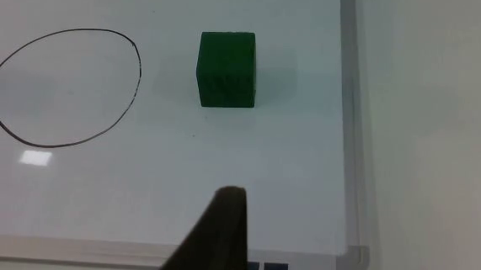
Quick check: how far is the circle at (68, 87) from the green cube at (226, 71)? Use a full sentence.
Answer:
The actual distance between the circle at (68, 87) and the green cube at (226, 71) is close to 0.169 m.
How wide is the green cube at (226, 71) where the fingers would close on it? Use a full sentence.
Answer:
The real-world width of the green cube at (226, 71) is close to 0.050 m.
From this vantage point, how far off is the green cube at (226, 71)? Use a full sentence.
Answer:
From the lens, the green cube at (226, 71) is about 0.434 m away.
